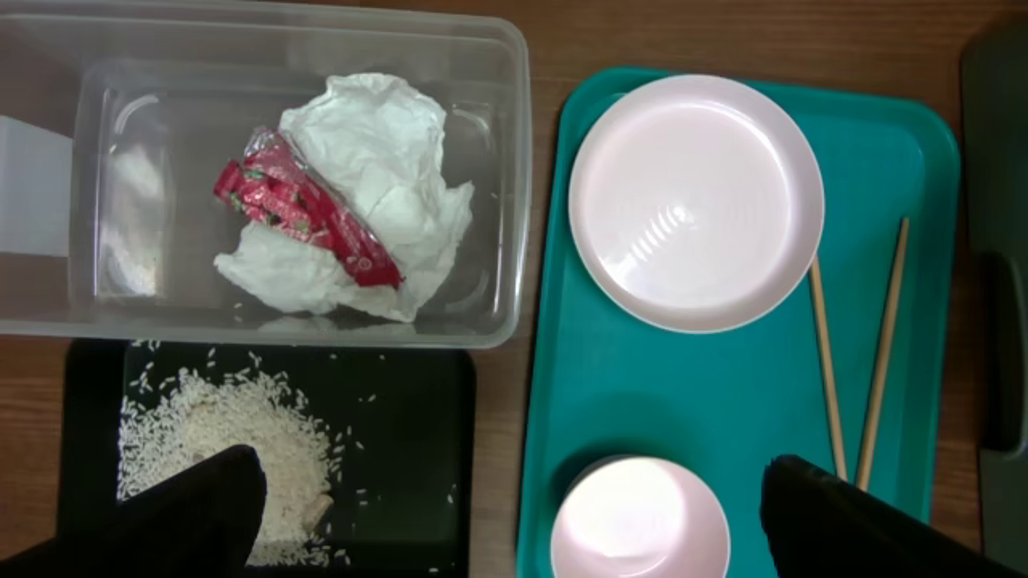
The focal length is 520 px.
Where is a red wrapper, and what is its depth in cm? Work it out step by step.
Location: (273, 187)
Opposite edges: (243, 161), (394, 262)
Size in pixels = √((394 - 243)² + (262 - 161)²) = 182 px
True size ≈ 11.8 cm
Distance = focal length × true size / size in pixels = 520 × 11.8 / 182 = 33.7 cm
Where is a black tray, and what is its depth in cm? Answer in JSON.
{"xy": [405, 538], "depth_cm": 38.3}
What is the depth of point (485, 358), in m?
0.39
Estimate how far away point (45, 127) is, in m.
0.33
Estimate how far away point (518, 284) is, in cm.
29.5
